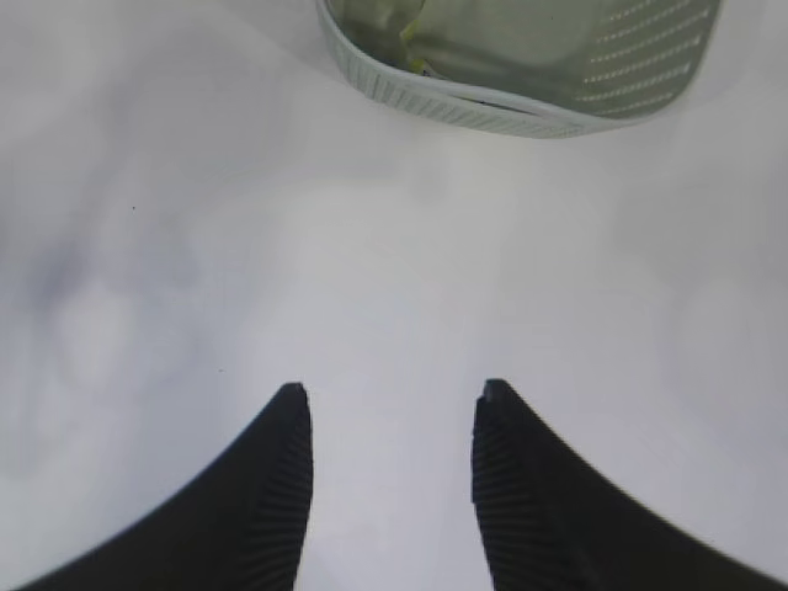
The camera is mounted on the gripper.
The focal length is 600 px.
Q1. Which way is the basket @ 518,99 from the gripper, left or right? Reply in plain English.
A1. To line up with the basket @ 518,99, the gripper must shift right.

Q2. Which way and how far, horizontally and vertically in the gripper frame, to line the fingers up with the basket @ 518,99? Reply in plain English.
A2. To line the gripper up with the basket @ 518,99 in its own frame, it should move 0.048 m right and 0.040 m up.

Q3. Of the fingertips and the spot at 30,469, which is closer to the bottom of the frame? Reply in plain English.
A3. The spot at 30,469 is nearer the bottom of the frame than the fingertips.

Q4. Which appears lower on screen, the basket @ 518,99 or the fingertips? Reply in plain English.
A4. In the image, the fingertips appear lower than the basket @ 518,99.

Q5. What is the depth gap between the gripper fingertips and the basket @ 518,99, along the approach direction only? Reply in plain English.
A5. Measured along the approach axis, the fingertips are short of the basket @ 518,99 by 0.121 m.

